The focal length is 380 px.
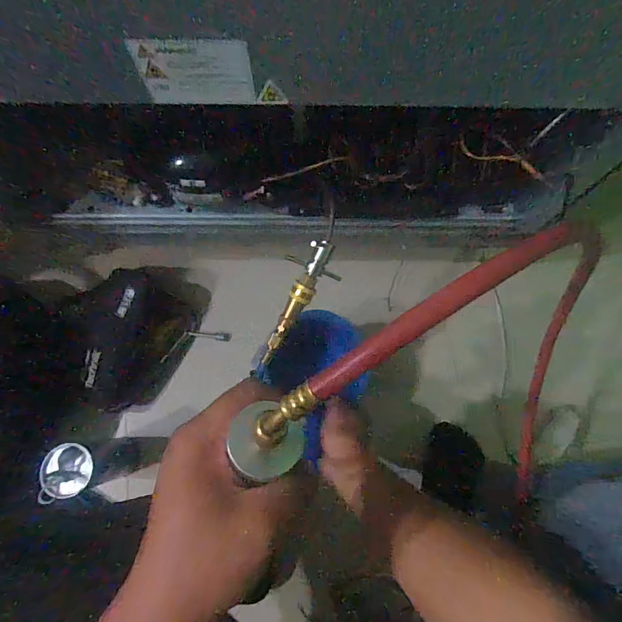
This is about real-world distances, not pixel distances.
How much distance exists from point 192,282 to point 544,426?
2.160ft

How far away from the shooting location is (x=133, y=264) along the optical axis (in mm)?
620

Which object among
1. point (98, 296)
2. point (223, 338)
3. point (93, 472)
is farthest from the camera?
point (223, 338)

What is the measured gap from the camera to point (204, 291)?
2.292 feet

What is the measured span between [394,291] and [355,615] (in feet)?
1.65

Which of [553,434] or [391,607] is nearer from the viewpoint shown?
[391,607]

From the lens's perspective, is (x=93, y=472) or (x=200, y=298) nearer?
(x=93, y=472)

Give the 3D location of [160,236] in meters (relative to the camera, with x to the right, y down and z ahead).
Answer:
(-0.248, -0.122, 0.631)

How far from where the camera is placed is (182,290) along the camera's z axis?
2.232 feet

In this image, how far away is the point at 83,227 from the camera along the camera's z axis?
0.55m

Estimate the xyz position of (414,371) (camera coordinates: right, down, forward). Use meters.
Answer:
(0.182, 0.106, 0.670)

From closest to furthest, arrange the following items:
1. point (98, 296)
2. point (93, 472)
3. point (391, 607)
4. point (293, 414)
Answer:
point (293, 414) < point (391, 607) < point (93, 472) < point (98, 296)

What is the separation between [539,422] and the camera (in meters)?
0.66

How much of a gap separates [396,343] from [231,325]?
605mm

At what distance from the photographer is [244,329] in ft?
2.41

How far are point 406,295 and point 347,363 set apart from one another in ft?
1.92

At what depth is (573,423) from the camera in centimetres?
63.5

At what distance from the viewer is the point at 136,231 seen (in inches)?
23.84

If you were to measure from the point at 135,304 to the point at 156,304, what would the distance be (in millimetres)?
33

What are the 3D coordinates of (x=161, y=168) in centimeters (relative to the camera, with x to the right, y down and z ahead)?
(-21.3, -20.3, 54.6)

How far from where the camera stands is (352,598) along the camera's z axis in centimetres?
34.6

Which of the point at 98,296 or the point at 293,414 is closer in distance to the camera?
the point at 293,414

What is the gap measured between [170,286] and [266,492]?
533 mm
